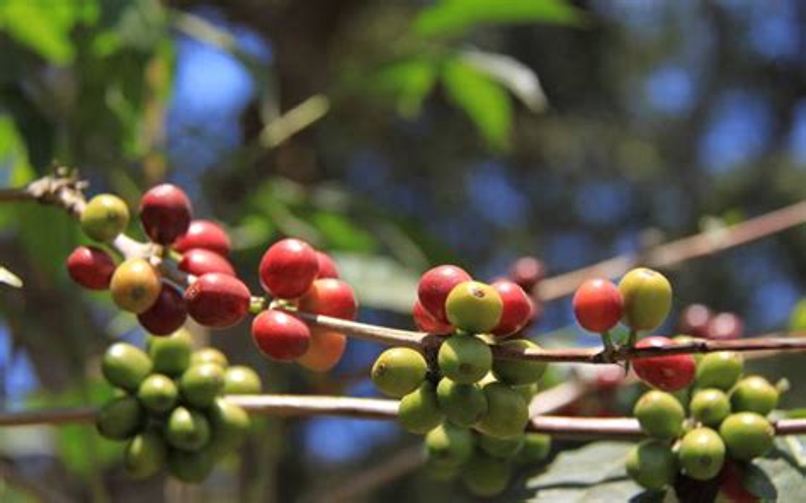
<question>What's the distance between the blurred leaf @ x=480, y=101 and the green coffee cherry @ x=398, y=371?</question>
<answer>51.0 cm</answer>
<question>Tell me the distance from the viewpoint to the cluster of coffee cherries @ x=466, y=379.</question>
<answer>42.0 cm</answer>
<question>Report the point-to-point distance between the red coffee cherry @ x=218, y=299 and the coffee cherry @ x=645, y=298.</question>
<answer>10.4 cm</answer>
